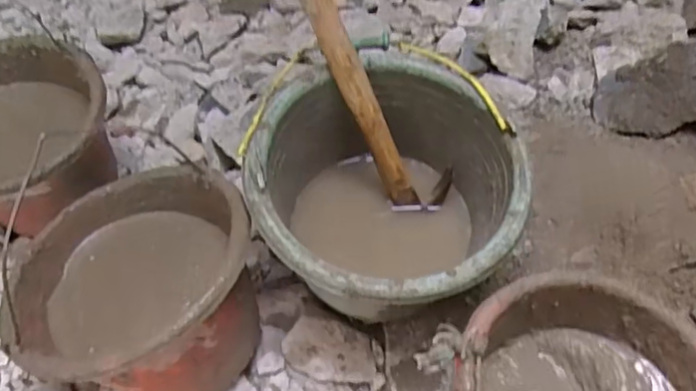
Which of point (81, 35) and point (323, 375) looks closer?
point (323, 375)

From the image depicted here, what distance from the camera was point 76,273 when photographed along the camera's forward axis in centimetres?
62.0

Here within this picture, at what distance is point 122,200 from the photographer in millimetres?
654

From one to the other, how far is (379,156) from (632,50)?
0.562 meters

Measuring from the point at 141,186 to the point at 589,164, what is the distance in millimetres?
532

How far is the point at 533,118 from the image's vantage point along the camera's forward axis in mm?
885

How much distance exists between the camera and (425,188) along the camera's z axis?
734 mm

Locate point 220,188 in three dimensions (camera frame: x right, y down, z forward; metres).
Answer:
(-0.130, -0.008, 0.607)

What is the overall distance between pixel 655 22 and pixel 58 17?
3.490 feet

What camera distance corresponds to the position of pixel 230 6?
1081 millimetres

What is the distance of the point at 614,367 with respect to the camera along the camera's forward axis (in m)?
0.526

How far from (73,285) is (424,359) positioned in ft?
1.231

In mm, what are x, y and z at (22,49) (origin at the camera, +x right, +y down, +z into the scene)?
(-415, -186, 757)

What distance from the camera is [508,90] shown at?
92.2 centimetres

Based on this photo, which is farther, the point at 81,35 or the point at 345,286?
the point at 81,35

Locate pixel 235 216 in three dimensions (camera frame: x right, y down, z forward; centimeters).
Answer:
(-10.6, 2.0, 55.9)

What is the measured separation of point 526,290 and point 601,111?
513 mm

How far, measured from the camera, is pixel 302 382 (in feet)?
2.155

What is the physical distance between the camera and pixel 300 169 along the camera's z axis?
2.313 ft

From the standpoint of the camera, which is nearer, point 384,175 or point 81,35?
point 384,175

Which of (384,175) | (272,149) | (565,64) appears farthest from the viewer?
(565,64)

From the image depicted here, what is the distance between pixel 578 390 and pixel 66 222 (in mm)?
533

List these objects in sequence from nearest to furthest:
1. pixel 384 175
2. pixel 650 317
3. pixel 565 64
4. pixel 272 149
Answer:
1. pixel 650 317
2. pixel 272 149
3. pixel 384 175
4. pixel 565 64
